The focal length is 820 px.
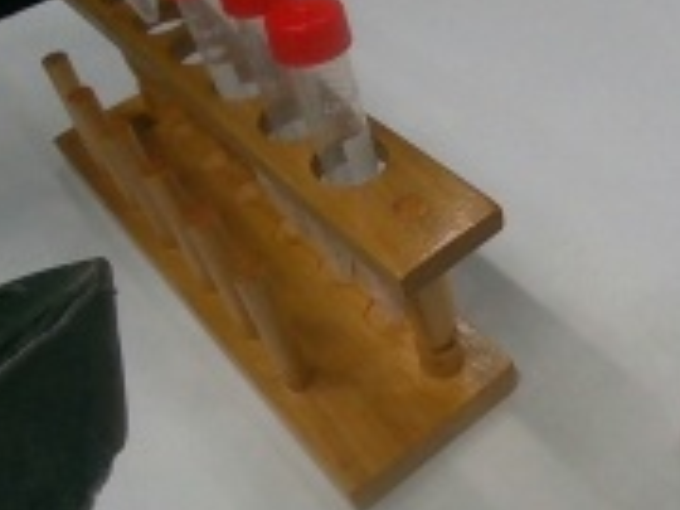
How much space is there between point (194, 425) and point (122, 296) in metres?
0.074

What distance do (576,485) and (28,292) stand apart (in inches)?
8.16

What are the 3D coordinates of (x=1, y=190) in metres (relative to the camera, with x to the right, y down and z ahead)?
(-0.156, -0.030, 0.402)

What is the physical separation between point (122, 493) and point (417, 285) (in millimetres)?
134

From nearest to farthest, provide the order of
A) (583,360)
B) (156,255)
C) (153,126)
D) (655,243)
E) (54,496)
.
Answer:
(54,496) < (583,360) < (655,243) < (156,255) < (153,126)

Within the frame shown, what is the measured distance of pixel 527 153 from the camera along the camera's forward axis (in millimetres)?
350

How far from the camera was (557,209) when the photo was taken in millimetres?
325

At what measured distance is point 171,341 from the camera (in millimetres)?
319

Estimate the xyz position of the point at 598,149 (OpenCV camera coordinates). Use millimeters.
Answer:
(112, -46, 343)

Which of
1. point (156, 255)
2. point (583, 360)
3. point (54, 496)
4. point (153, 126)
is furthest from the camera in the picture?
point (153, 126)

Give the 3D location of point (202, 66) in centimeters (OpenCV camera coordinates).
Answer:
(-4.6, -6.5, 28.8)

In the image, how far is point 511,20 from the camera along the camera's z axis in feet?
1.378

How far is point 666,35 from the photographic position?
38.7 centimetres

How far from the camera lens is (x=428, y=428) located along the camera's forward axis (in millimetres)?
253

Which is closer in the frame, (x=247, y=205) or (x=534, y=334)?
(x=534, y=334)

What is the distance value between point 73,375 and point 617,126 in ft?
1.051

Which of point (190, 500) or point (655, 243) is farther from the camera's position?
point (655, 243)

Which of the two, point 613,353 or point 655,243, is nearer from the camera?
point 613,353

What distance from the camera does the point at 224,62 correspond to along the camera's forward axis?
0.265 metres

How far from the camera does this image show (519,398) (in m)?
0.270

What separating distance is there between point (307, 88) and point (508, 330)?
0.125m

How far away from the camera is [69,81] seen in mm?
327

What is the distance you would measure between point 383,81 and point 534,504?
0.756ft
